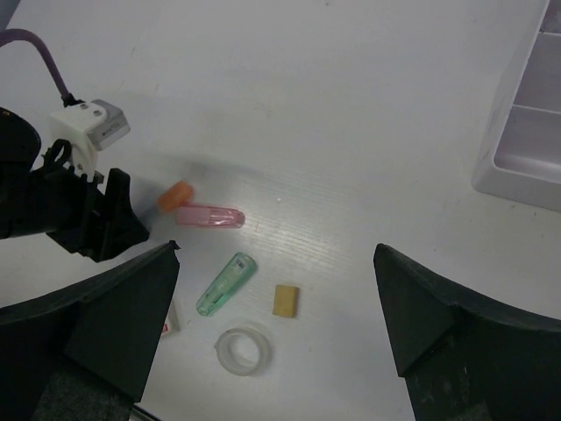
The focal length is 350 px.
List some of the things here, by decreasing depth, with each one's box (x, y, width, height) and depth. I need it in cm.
- orange block: [157, 181, 36, 32]; 42.3 cm
- pink bottle: [176, 203, 69, 25]; 41.7 cm
- green bottle: [196, 253, 61, 63]; 38.6 cm
- clear tape roll: [215, 327, 56, 49]; 36.8 cm
- yellow block: [273, 285, 26, 33]; 36.6 cm
- white plastic bin: [472, 0, 89, 210]; 34.5 cm

